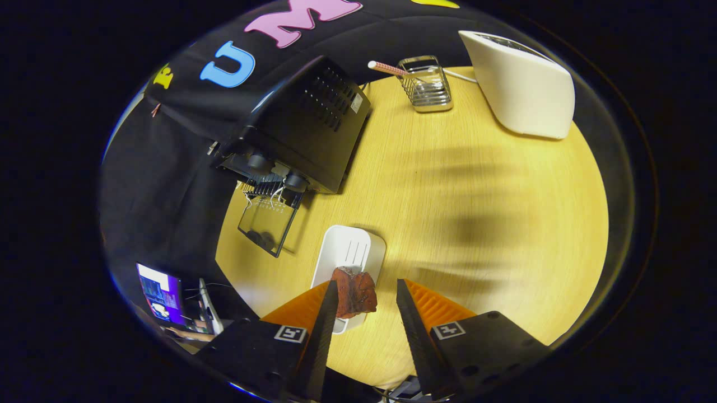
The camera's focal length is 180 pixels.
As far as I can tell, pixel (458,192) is 20.2cm from the camera.
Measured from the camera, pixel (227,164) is 36.2cm away.
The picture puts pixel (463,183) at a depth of 20.1cm.
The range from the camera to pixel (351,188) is 29.7cm.
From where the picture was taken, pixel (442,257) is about 18.8cm away.
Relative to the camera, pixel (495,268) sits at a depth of 15.0cm.
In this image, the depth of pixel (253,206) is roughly 48.2cm.
